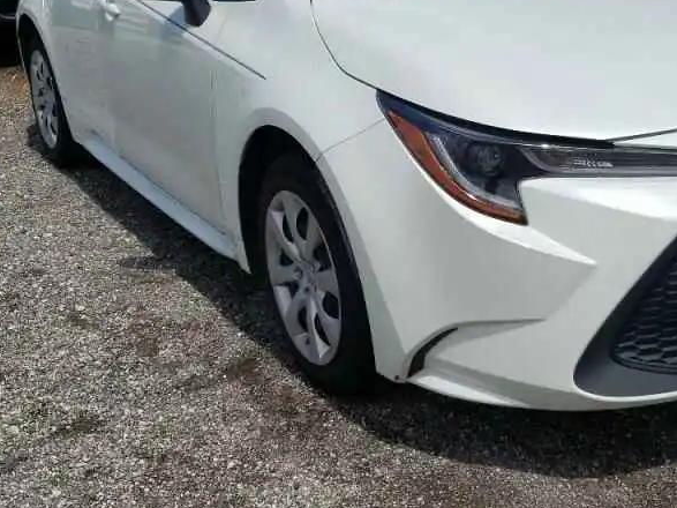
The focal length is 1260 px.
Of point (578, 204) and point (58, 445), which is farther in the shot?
point (58, 445)

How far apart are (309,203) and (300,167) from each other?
0.11 meters

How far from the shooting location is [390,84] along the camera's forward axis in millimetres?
3117

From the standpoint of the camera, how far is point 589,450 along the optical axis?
3292 millimetres

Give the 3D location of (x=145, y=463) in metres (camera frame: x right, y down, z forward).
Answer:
(-0.51, 0.56, 3.50)

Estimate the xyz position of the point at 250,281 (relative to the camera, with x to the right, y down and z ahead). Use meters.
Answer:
(-0.32, 0.10, 4.66)

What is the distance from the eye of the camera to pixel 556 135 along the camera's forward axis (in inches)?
111

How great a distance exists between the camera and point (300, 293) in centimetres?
366

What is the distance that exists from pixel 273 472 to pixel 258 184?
0.88 meters

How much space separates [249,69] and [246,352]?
0.96 m

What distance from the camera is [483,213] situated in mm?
2895

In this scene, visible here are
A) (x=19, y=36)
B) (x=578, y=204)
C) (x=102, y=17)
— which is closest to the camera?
(x=578, y=204)

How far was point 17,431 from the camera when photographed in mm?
3776

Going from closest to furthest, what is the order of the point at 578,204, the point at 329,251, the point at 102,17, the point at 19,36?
the point at 578,204, the point at 329,251, the point at 102,17, the point at 19,36

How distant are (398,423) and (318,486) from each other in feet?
1.16

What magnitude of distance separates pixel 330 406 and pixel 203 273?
1.29m

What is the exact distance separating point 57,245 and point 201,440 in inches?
78.5

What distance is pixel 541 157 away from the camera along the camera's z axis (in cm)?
284

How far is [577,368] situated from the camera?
2.90 metres

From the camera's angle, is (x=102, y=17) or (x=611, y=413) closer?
(x=611, y=413)

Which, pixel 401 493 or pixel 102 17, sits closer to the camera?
pixel 401 493

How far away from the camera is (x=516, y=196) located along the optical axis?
9.43 feet

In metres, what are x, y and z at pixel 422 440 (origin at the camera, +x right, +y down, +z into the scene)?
(0.23, 0.50, 3.44)
